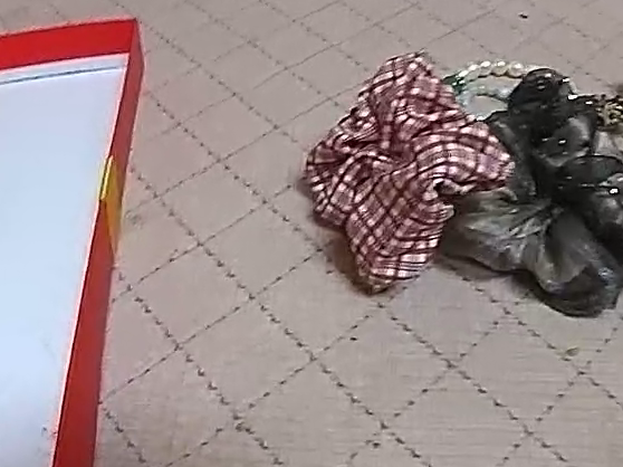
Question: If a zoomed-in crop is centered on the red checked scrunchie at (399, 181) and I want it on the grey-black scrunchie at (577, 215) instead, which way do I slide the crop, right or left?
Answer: Right.

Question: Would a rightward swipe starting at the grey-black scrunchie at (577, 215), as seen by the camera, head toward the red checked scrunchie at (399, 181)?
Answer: No.

